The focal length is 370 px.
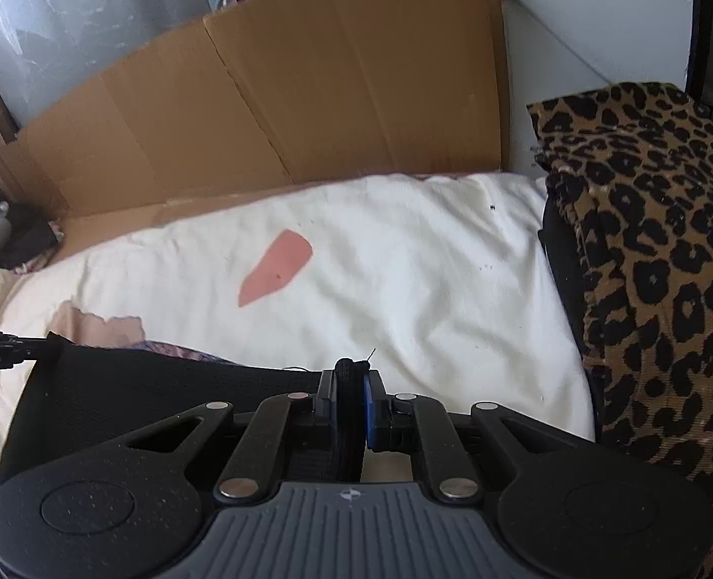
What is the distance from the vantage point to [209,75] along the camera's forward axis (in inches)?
12.31

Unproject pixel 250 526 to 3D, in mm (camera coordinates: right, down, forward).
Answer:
(-16, 35, 46)

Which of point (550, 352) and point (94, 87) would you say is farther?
point (94, 87)

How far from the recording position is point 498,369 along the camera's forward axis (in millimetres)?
207

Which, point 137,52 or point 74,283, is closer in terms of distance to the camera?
point 137,52

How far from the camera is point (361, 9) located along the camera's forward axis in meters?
0.222

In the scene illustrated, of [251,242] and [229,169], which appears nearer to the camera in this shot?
[251,242]

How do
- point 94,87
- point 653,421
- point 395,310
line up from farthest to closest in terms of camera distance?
point 94,87
point 395,310
point 653,421

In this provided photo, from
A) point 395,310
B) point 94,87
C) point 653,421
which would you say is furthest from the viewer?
point 94,87

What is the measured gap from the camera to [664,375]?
12.3 centimetres

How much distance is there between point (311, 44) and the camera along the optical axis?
0.845ft

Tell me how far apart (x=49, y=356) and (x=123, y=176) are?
1.171 ft

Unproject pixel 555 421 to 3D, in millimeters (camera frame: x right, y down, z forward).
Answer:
(107, 71, 171)

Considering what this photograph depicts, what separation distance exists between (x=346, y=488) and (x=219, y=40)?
1.139 feet

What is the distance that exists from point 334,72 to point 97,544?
1.094ft

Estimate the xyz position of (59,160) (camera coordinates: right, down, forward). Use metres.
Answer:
(-0.518, -0.226, 0.468)

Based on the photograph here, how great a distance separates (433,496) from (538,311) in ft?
0.647

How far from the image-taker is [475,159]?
0.333m

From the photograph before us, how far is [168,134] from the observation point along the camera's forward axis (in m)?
0.391

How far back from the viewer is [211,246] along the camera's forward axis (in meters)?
0.363

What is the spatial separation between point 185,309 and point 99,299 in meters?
0.147

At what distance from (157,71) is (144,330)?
0.282 meters

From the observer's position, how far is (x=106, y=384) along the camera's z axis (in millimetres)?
205
